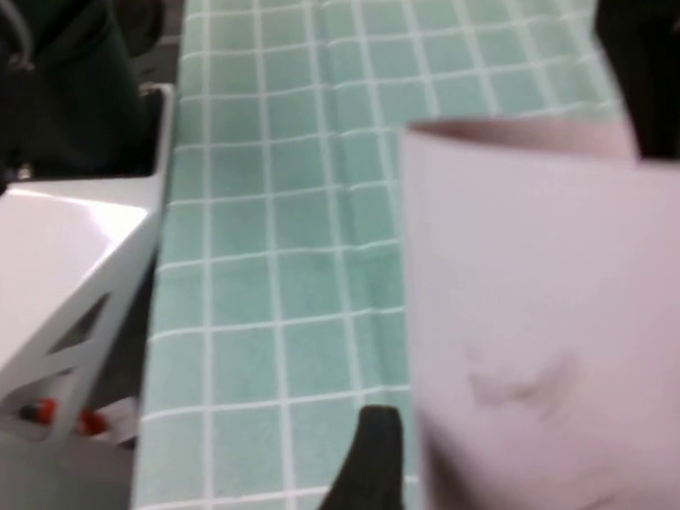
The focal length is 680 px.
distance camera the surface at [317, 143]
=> Maybe 45.1 cm.
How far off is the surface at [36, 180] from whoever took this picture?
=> 43.5 cm, roughly.
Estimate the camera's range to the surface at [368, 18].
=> The depth is 52.0 cm.
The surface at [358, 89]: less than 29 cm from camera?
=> no
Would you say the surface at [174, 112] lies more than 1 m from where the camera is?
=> no
